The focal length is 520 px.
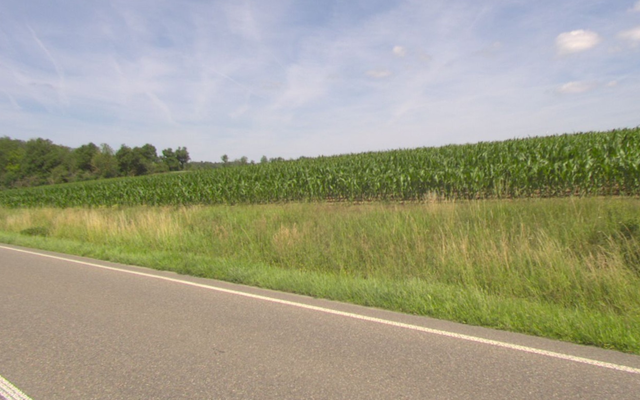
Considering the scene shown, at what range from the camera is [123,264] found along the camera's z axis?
478 inches

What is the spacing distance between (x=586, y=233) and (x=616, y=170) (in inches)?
161

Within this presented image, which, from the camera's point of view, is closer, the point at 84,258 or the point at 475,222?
the point at 475,222

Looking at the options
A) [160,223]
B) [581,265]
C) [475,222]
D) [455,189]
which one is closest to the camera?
[581,265]

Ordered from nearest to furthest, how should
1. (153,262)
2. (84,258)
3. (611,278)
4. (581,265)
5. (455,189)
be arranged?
1. (611,278)
2. (581,265)
3. (153,262)
4. (455,189)
5. (84,258)

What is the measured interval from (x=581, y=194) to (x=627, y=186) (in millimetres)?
954

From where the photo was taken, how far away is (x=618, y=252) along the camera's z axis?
24.9ft

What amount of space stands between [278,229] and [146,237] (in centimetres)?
541

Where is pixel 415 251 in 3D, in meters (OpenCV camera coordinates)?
(1.86, 0.97, 9.93)

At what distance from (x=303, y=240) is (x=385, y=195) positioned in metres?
3.27

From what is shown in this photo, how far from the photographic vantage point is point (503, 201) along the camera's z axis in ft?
36.9

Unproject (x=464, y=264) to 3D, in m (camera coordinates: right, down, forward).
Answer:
(2.34, 1.01, 8.25)

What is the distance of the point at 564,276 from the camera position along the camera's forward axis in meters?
7.11

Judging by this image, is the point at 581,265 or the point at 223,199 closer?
the point at 581,265

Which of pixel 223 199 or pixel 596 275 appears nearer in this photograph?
pixel 596 275

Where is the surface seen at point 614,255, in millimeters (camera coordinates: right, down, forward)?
(4512, 835, 7615)

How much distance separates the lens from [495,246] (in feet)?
29.7

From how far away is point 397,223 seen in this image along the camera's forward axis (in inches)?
433

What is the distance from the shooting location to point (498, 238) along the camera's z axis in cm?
930

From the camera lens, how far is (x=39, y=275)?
10637 mm

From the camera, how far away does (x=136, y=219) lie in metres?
19.1

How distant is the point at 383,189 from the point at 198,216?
5962 mm

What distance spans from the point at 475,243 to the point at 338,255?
2.86 m
